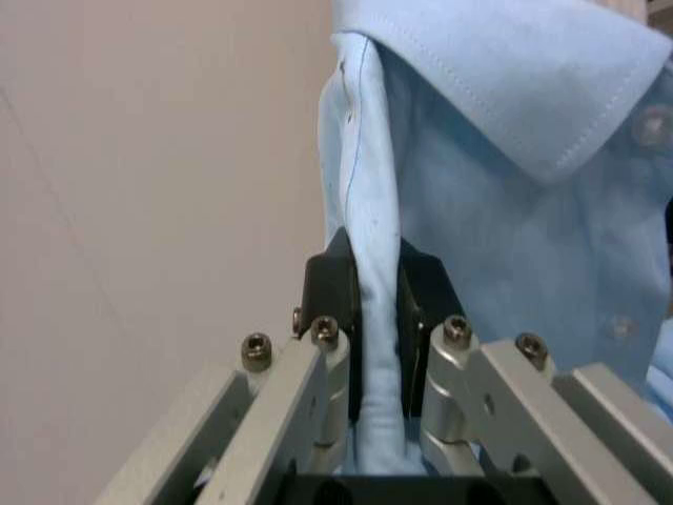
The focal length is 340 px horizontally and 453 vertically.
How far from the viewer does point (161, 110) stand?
0.574 m

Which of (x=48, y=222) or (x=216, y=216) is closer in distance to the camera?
(x=48, y=222)

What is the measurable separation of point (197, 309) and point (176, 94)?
0.288 meters

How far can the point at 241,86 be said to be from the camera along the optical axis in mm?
697

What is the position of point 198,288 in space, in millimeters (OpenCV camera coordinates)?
(-242, 47, 609)

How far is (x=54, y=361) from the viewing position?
0.453 m

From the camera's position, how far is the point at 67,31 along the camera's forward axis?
48.9 cm

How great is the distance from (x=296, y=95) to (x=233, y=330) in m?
0.433

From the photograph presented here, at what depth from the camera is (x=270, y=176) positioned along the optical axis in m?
0.739

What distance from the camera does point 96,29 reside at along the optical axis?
1.681 feet

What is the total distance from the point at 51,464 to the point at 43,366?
3.89 inches

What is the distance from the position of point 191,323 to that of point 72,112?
29.8 cm

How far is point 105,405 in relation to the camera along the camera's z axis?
49.7 centimetres

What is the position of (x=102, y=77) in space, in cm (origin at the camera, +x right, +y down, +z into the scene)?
(-35.2, -20.1, 51.4)

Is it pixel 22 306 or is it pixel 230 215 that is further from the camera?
pixel 230 215

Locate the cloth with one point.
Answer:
(505, 210)

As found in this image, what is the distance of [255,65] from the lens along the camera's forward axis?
72.5 cm

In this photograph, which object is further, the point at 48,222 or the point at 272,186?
the point at 272,186
